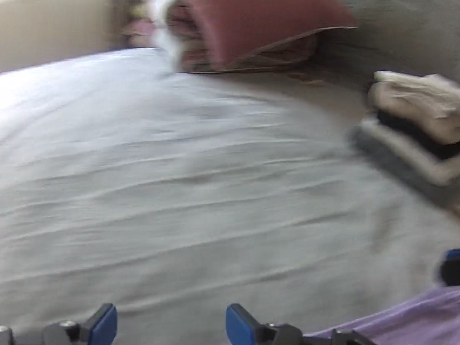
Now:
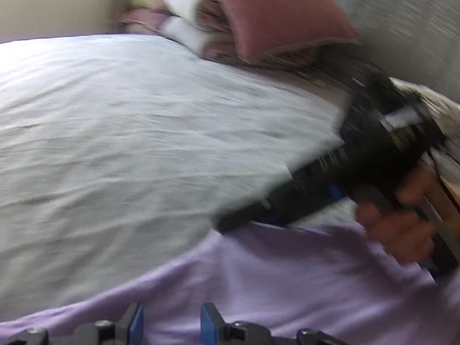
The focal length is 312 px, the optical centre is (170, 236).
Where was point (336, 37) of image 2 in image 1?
[326, 25]
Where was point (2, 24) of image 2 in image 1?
[6, 51]
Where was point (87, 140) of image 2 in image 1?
out of view
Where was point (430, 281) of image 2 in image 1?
out of view
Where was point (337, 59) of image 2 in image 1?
[338, 50]
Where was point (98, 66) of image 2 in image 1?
[49, 106]
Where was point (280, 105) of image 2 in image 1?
[237, 126]
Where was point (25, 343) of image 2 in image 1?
on the gripper
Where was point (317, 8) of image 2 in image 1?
out of view
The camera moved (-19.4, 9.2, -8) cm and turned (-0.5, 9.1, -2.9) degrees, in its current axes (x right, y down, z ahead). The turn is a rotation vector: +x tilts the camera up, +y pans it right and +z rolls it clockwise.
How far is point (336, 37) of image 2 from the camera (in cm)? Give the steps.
Match in image 1: (326, 25)
Lens distortion: too large to triangulate
Depth: about 73.4 cm
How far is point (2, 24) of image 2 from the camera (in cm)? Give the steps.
Match in image 1: (6, 51)
Lens distortion: too large to triangulate
Depth: about 166.5 cm
